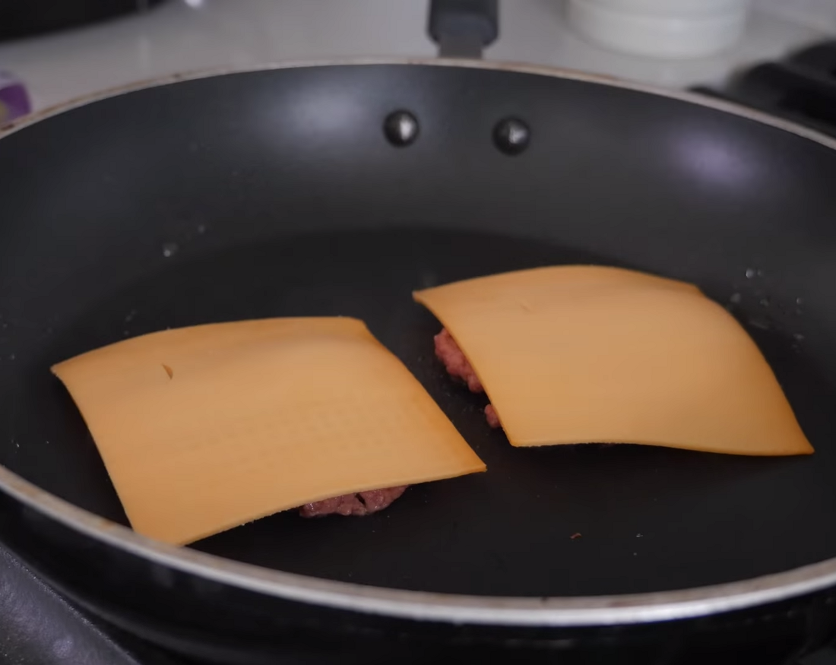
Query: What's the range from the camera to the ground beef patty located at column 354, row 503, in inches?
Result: 13 in
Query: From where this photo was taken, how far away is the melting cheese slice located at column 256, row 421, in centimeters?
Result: 35 cm
